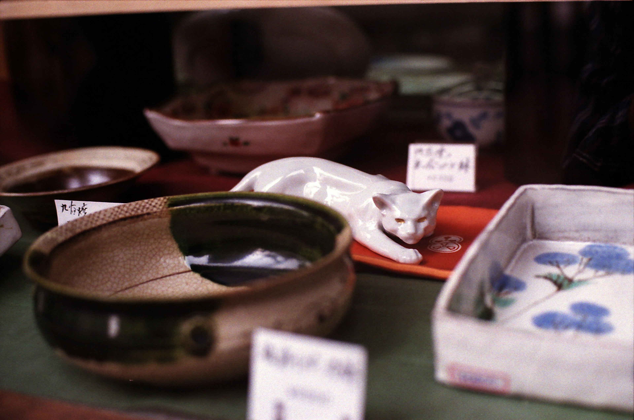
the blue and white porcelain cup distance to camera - 33.1 inches
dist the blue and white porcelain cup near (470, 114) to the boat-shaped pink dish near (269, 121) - 9.3 inches
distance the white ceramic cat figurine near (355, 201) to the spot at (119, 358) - 9.9 inches
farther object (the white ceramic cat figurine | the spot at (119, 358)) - the white ceramic cat figurine
